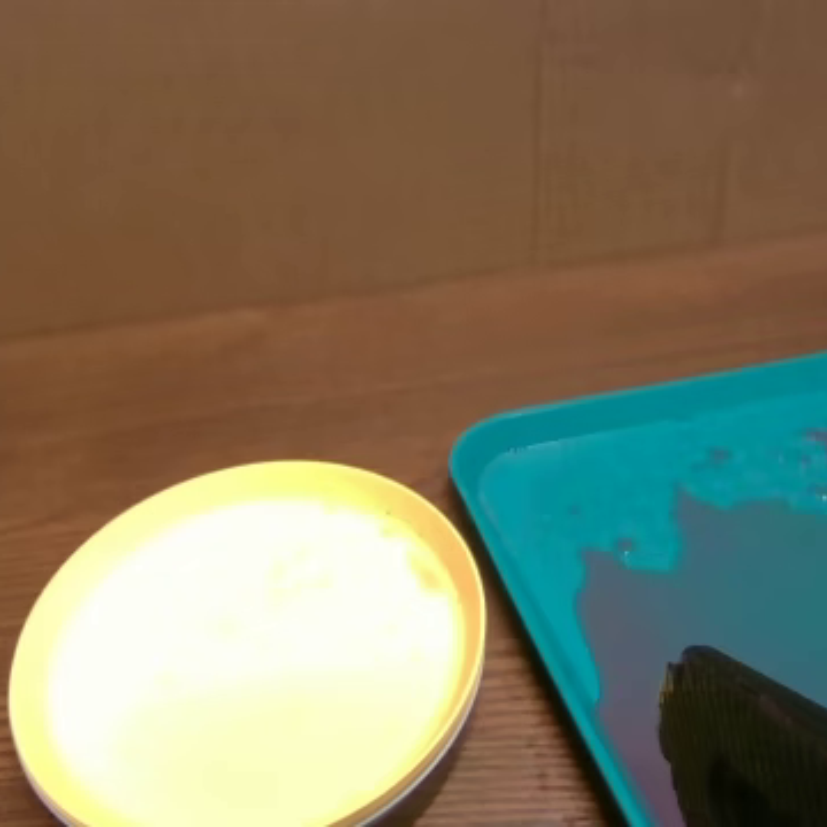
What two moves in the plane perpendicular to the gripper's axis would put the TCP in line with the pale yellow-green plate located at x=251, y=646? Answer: 21 mm left, then 143 mm down
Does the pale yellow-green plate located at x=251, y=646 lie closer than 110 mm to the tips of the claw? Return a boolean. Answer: false
